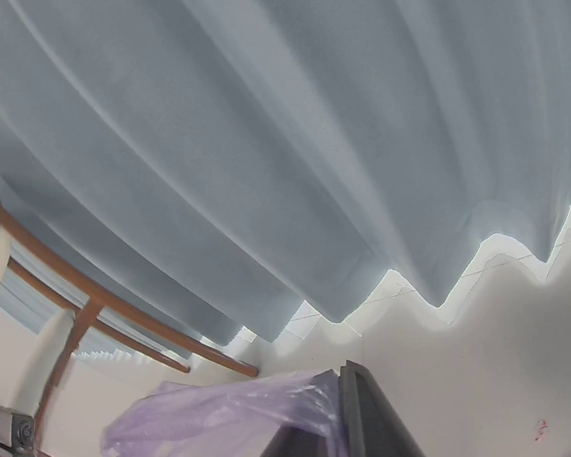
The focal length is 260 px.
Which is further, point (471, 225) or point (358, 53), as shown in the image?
point (471, 225)

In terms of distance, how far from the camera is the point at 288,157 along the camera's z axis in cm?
35.8

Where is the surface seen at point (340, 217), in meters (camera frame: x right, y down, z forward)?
(0.087, -0.018, 0.421)

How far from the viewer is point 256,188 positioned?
1.198 feet

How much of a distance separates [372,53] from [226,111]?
0.589 ft

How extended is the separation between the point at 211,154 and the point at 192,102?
0.220 feet

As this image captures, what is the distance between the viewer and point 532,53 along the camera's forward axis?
154mm

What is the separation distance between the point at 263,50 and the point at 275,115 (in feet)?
0.305

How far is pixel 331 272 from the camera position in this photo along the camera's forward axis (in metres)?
0.448

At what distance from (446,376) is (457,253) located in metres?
0.198

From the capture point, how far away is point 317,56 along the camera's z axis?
0.234 m

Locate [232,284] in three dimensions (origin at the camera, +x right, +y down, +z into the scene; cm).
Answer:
(-10.4, 10.5, 51.4)

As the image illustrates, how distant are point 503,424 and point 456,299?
0.221 m

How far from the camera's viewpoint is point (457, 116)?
26.5cm

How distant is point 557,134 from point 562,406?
13.53 inches

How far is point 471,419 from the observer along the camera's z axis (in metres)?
0.255

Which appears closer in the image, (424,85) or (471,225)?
(424,85)

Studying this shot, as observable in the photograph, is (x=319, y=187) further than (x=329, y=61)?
Yes

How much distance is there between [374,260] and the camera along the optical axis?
47.3 cm

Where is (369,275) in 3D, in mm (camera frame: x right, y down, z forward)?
(158, 90, 479)

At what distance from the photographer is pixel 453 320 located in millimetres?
372
